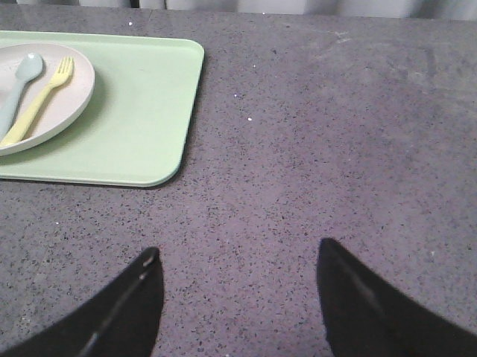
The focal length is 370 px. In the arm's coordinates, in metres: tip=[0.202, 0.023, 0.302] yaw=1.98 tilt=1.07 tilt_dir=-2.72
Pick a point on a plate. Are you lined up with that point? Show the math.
Plate: at (68, 100)
Where the gripper would land if lowered straight down: below the picture
Error right in the picture ≈ -0.218 m
Error up in the picture ≈ 0.318 m
Picture right, in the arm's axes = (cos(yaw), sin(yaw)) = (cos(1.98), sin(1.98)) = (-0.398, 0.917)
Picture up, in the arm's axes = (-sin(yaw), cos(yaw)) = (-0.917, -0.398)
Move = error right × picture right + error up × picture up = -0.218 × (-0.398, 0.917) + 0.318 × (-0.917, -0.398) = (-0.205, -0.326) m
Target = tip + move = (0.202, 0.023) + (-0.205, -0.326) = (-0.003, -0.303) m
Distance to move = √((-0.205)² + (-0.326)²) = 0.385 m
Lined up (within 0.02 m)? 0.385 ≥ 0.02, so no
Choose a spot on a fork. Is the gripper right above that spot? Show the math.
Fork: at (16, 134)
Where the gripper would land if lowered straight down: below the picture
Error right in the picture ≈ -0.255 m
Error up in the picture ≈ 0.250 m
Picture right, in the arm's axes = (cos(yaw), sin(yaw)) = (cos(1.98), sin(1.98)) = (-0.398, 0.917)
Picture up, in the arm's axes = (-sin(yaw), cos(yaw)) = (-0.917, -0.398)
Move = error right × picture right + error up × picture up = -0.255 × (-0.398, 0.917) + 0.250 × (-0.917, -0.398) = (-0.128, -0.333) m
Target = tip + move = (0.202, 0.023) + (-0.128, -0.333) = (0.074, -0.310) m
Distance to move = √((-0.128)² + (-0.333)²) = 0.357 m
Lined up (within 0.02 m)? 0.357 ≥ 0.02, so no
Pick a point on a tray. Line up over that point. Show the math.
Tray: at (127, 140)
Where the gripper would land if lowered straight down: below the picture
Error right in the picture ≈ -0.135 m
Error up in the picture ≈ 0.247 m
Picture right, in the arm's axes = (cos(yaw), sin(yaw)) = (cos(1.98), sin(1.98)) = (-0.398, 0.917)
Picture up, in the arm's axes = (-sin(yaw), cos(yaw)) = (-0.917, -0.398)
Move = error right × picture right + error up × picture up = -0.135 × (-0.398, 0.917) + 0.247 × (-0.917, -0.398) = (-0.173, -0.222) m
Target = tip + move = (0.202, 0.023) + (-0.173, -0.222) = (0.029, -0.199) m
Distance to move = √((-0.173)² + (-0.222)²) = 0.281 m
Lined up before moving (within 0.02 m)? 0.281 ≥ 0.02, so no
